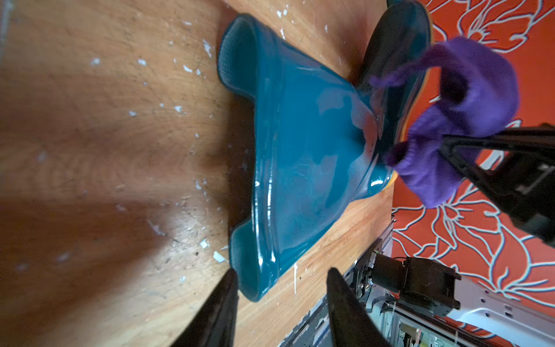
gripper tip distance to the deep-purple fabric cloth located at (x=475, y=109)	19.0 cm
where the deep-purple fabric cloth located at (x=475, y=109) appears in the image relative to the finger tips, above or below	above
